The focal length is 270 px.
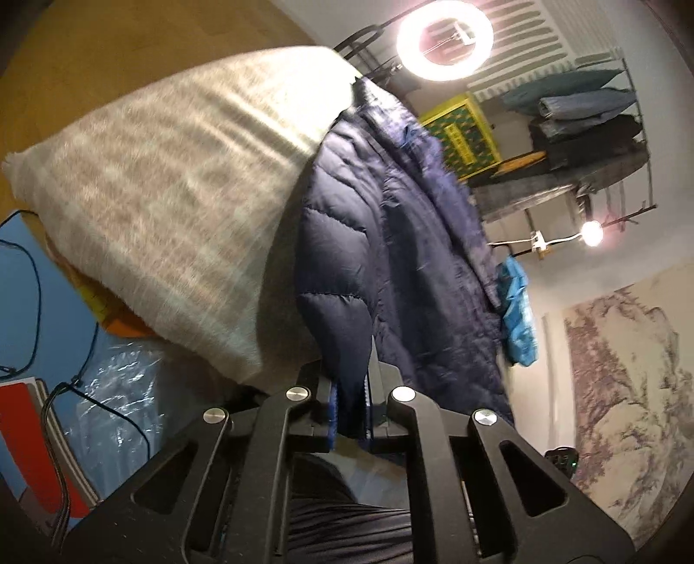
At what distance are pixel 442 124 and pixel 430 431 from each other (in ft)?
3.839

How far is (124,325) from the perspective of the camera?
0.244m

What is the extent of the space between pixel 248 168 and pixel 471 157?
1118mm

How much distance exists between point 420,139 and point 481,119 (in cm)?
61.9

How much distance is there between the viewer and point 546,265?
155.9 cm

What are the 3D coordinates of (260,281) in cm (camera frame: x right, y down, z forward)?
(-5.6, 0.2, 16.9)

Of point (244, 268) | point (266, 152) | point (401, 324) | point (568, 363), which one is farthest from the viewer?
point (568, 363)

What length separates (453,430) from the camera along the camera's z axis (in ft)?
0.217

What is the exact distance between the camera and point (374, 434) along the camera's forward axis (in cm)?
6.8

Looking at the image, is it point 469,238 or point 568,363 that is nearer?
point 469,238

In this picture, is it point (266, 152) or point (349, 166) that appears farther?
point (349, 166)

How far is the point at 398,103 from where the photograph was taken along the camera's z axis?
517 millimetres

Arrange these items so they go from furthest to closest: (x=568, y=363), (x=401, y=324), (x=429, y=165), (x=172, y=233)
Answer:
1. (x=568, y=363)
2. (x=429, y=165)
3. (x=401, y=324)
4. (x=172, y=233)

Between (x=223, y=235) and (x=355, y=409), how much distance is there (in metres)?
0.132

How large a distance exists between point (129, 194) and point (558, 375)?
5.516 ft

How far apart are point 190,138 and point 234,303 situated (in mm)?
130

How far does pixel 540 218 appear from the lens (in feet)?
4.540

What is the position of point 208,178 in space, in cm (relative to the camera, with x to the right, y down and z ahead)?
(-9.6, -7.0, 16.1)

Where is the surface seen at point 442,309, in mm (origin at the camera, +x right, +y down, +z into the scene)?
(108, 36, 287)

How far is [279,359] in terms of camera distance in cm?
16.1

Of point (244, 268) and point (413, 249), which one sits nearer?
point (244, 268)

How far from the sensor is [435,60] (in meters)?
0.503

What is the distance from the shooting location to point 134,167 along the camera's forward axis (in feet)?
0.394
